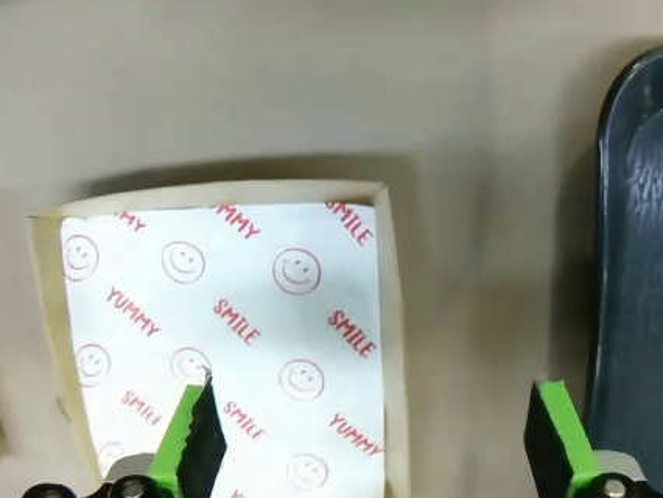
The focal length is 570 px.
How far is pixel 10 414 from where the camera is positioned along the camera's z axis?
252 mm

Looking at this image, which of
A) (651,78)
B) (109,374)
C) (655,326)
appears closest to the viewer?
(651,78)

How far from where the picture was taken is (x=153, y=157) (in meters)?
0.20

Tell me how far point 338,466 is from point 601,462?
0.14 meters

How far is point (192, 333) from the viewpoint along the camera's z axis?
0.716 ft

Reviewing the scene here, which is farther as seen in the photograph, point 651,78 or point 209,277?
point 209,277

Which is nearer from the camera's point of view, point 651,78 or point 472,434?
point 651,78

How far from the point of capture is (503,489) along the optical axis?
0.710 feet

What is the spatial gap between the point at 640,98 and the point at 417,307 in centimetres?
10.6

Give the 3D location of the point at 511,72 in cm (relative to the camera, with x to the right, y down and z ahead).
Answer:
(6.0, -5.9, 17.6)

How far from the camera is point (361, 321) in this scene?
0.21m

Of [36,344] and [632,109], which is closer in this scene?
[632,109]

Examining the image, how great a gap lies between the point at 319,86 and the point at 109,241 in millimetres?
102

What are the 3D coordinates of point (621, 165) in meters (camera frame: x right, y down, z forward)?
(0.097, -0.028, 0.170)

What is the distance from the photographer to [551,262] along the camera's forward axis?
190 mm

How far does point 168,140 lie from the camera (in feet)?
0.66

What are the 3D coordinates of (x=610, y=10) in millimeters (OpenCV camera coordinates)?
(95, -82, 165)

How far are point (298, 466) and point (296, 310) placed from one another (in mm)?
71

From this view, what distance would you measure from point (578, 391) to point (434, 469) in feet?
0.22

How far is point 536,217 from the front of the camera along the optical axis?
18.7 centimetres

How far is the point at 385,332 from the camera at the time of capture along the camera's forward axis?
206 mm

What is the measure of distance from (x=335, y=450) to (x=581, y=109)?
16.1 cm

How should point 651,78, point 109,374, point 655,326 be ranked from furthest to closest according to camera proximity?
point 109,374 → point 655,326 → point 651,78
